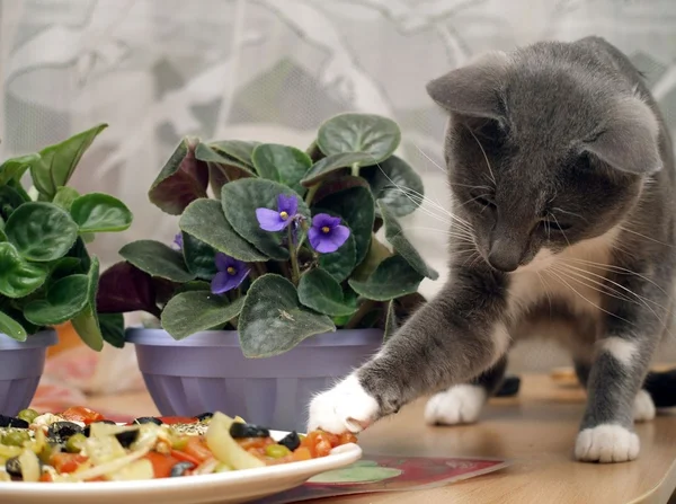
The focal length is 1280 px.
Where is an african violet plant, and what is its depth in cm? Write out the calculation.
Location: (277, 239)
Edge pixels: (101, 283), (419, 202)
Apparent size = √((419 - 101)² + (283 - 202)²) = 328 px
True size ≈ 19.3 cm
Depth = focal length · true size / apparent size = 1280 · 19.3 / 328 = 75.3 cm
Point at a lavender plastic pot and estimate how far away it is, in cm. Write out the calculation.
Location: (246, 378)
Edge pixels: (144, 376), (376, 351)
Apparent size = √((376 - 144)² + (376 - 351)²) = 233 px
True size ≈ 13.5 cm
Depth = focal length · true size / apparent size = 1280 · 13.5 / 233 = 74.2 cm
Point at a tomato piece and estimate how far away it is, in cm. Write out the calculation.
Location: (81, 415)
Edge pixels: (62, 413), (104, 417)
Apparent size = √((104 - 62)² + (417 - 413)²) = 42 px
True size ≈ 2.2 cm
Depth = focal length · true size / apparent size = 1280 · 2.2 / 42 = 67.0 cm
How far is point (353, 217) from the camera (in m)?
0.770
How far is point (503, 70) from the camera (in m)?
0.758
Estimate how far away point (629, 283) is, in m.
0.784
